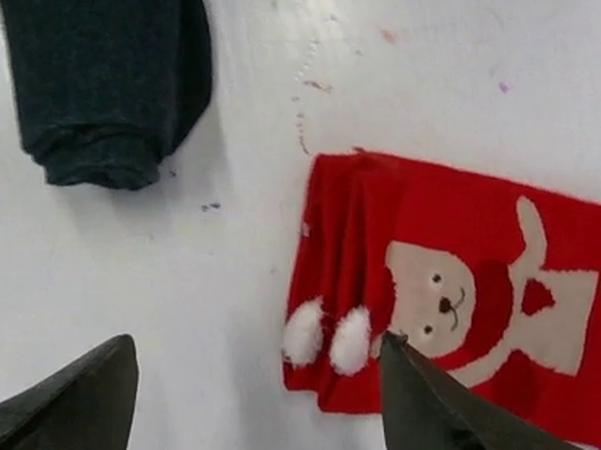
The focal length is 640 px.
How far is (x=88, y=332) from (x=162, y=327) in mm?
26

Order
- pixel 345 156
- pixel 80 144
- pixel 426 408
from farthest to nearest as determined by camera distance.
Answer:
1. pixel 345 156
2. pixel 80 144
3. pixel 426 408

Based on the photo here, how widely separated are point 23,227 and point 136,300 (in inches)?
1.74

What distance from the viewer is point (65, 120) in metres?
0.163

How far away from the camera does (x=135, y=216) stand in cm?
21.0

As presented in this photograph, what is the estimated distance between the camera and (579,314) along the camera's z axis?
210 millimetres

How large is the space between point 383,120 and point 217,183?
58 millimetres

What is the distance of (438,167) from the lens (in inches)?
8.23

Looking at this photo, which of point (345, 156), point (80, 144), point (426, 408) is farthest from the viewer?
point (345, 156)

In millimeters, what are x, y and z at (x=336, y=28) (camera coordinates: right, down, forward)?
(11, -62, 208)

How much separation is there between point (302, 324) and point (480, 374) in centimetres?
6.3

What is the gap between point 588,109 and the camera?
0.215 m

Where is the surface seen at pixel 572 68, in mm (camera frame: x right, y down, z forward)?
(88, -50, 214)

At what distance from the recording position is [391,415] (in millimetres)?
131

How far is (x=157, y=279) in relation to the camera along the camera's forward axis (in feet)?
0.698

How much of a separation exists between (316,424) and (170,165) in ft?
0.337

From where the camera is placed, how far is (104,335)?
0.700 ft

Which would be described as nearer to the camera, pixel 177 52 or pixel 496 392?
pixel 177 52

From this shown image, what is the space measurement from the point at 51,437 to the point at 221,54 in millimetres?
143

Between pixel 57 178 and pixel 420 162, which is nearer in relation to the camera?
pixel 57 178

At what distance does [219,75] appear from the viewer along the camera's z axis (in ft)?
0.679

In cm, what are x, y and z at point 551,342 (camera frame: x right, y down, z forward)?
(8.3, 3.9, 21.0)

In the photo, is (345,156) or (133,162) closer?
(133,162)
